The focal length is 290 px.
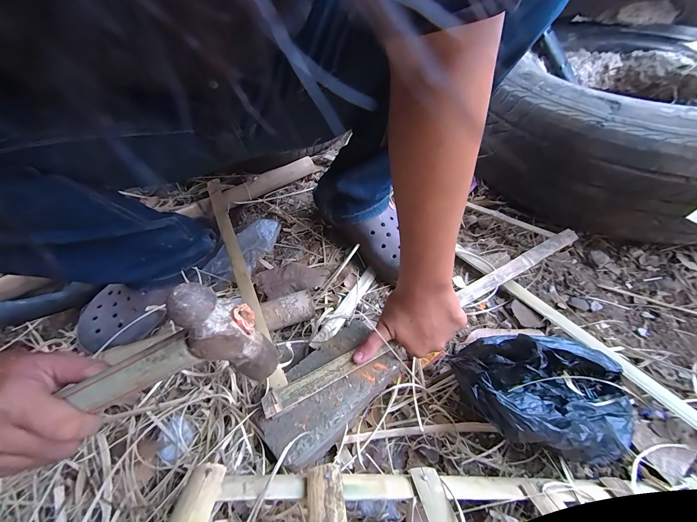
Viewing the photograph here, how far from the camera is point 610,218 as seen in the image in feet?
1.527

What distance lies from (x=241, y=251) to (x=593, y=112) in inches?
21.88

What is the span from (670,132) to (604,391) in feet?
1.127

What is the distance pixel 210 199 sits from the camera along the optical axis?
582 millimetres

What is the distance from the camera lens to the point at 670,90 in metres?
0.593

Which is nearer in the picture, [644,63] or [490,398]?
[490,398]

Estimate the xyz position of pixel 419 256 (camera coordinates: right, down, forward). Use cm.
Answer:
(7.0, -0.5, 28.8)

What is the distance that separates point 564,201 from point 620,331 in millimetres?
219

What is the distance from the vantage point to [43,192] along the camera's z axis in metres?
0.290

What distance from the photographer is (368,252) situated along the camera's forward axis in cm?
50.2

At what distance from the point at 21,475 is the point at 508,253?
0.712 m

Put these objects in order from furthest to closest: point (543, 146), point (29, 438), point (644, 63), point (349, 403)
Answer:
point (644, 63), point (543, 146), point (349, 403), point (29, 438)

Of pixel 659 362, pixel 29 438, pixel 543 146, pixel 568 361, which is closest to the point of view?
pixel 29 438

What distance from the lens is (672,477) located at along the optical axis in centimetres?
31.7

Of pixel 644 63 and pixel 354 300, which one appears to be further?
pixel 644 63

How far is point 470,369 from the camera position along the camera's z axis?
1.001 feet

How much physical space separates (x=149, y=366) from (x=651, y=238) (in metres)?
0.665

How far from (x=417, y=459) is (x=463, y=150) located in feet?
1.126

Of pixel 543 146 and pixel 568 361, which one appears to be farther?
pixel 543 146

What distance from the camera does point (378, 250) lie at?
0.481m

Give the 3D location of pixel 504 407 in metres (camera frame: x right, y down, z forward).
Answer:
(0.147, 0.137, 0.276)

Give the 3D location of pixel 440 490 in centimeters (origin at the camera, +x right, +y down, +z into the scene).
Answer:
(8.1, 20.4, 26.1)

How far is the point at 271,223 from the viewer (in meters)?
0.524
